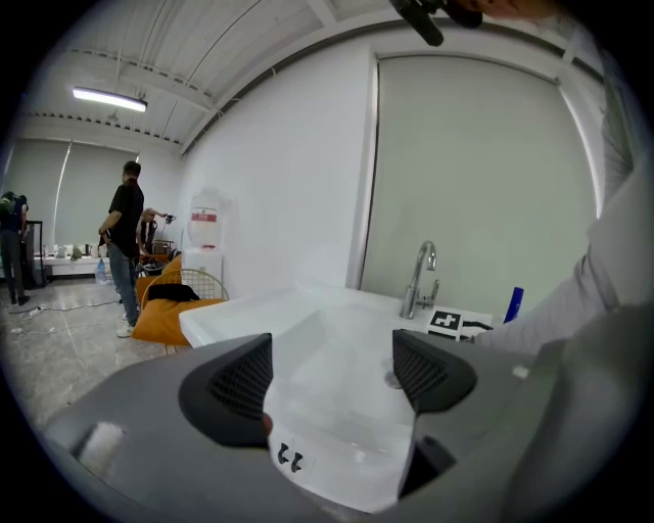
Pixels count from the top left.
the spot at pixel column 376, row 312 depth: 507 millimetres
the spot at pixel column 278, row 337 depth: 324 millimetres
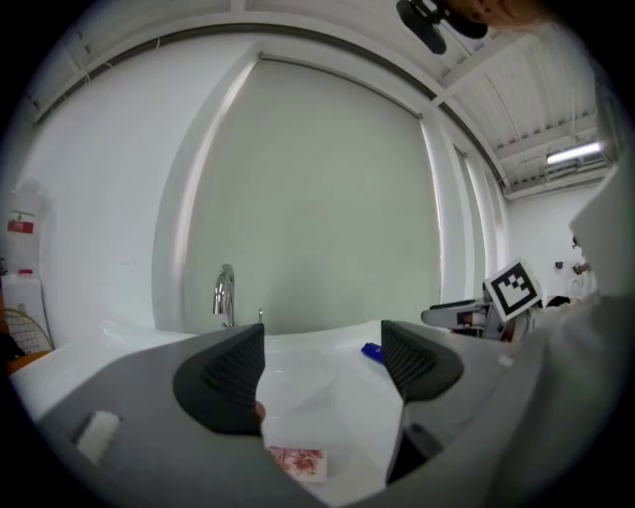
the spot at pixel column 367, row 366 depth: 346 millimetres
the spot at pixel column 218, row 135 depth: 507 millimetres
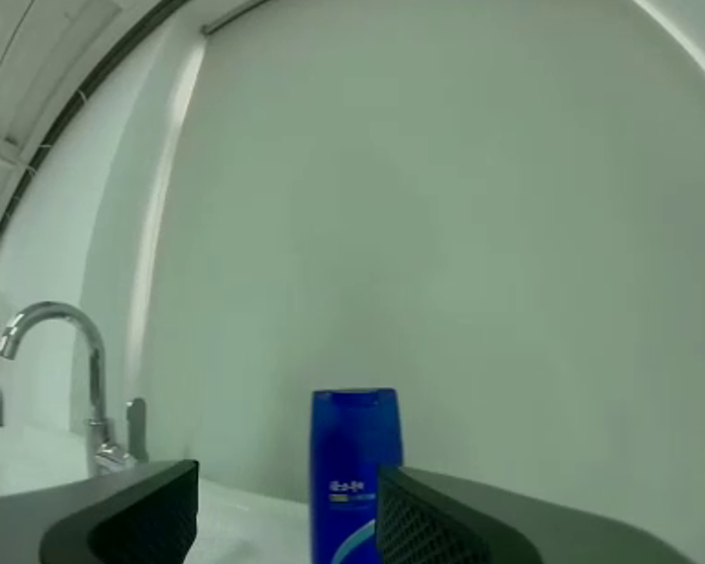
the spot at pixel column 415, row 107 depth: 521 millimetres
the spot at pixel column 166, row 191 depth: 688 millimetres
